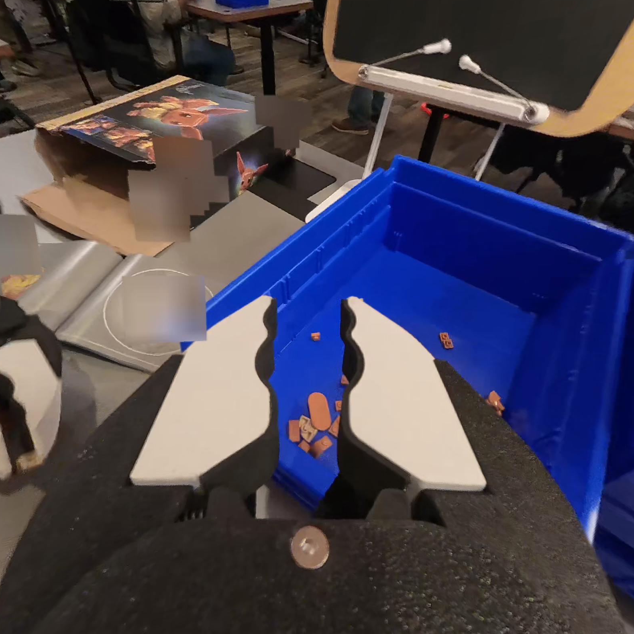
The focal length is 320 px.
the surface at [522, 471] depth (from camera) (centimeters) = 6.6
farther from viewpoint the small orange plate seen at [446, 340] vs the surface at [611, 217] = surface at [611, 217]
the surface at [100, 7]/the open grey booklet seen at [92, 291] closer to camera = open grey booklet seen at [92, 291]
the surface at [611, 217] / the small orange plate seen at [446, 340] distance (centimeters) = 169.5
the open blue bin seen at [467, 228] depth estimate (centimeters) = 32.9
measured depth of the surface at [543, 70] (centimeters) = 32.5
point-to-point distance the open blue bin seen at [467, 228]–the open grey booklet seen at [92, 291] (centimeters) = 40.4
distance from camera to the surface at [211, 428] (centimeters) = 7.1
